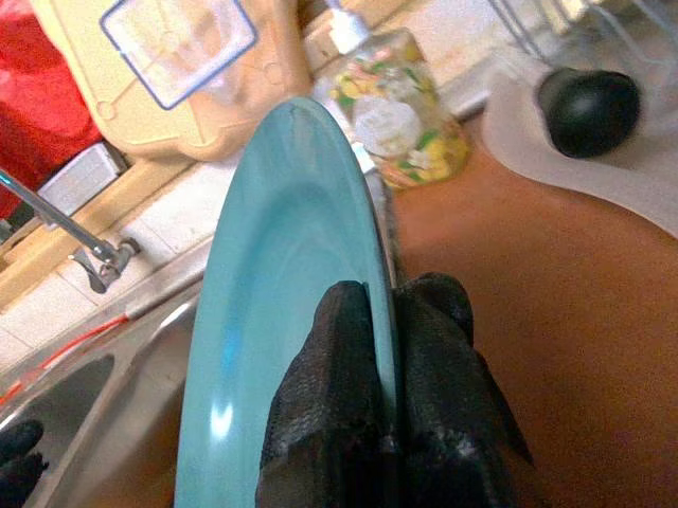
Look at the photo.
- Which object has the greater depth, point x=473, y=33 or point x=349, y=33?
- Comparing point x=349, y=33 and point x=473, y=33, the more distant object is point x=473, y=33.
- Which object has the greater depth, point x=666, y=298 or point x=78, y=157?
- Comparing point x=78, y=157 and point x=666, y=298, the more distant object is point x=78, y=157.
- Which object has the greater depth, point x=20, y=456 or point x=395, y=44?
- Comparing point x=395, y=44 and point x=20, y=456, the more distant object is point x=395, y=44.
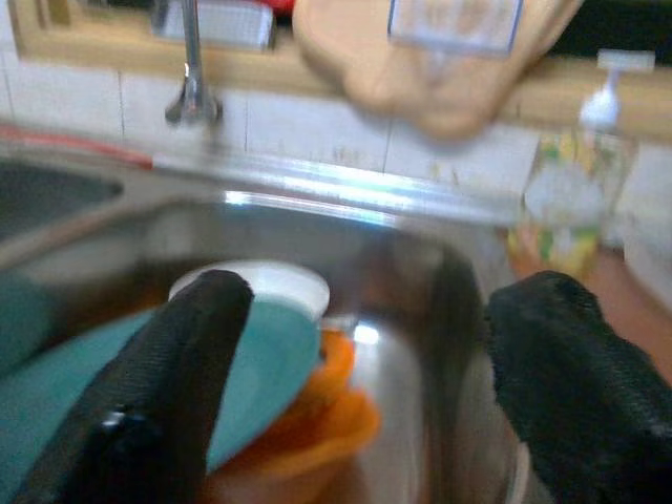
- Which object has the greater depth, point x=522, y=131 or point x=67, y=42?
- Comparing point x=67, y=42 and point x=522, y=131, the more distant object is point x=67, y=42.
- Which object has the greater depth, point x=525, y=291 or point x=288, y=117?
- Comparing point x=288, y=117 and point x=525, y=291, the more distant object is point x=288, y=117.
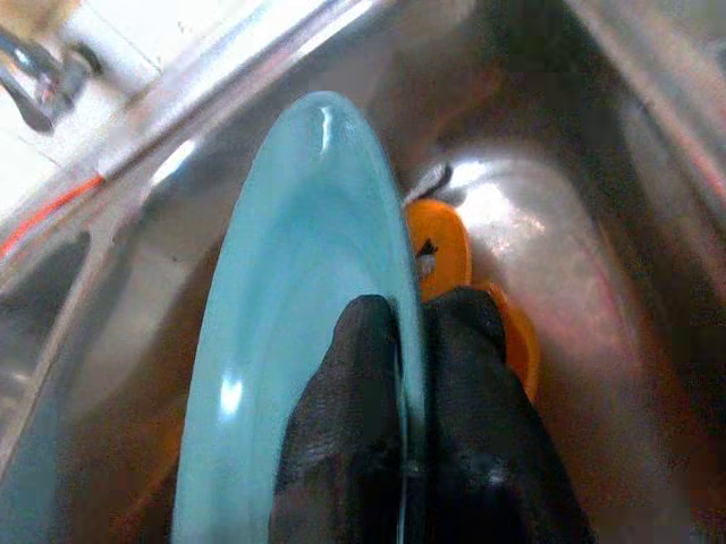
- Which object has the greater depth, point x=598, y=264 or point x=297, y=317?
- Comparing point x=297, y=317 and point x=598, y=264, the more distant object is point x=598, y=264.
- Which object has the greater depth, point x=606, y=273 or point x=62, y=85?
- Comparing point x=62, y=85 and point x=606, y=273, the more distant object is point x=62, y=85.
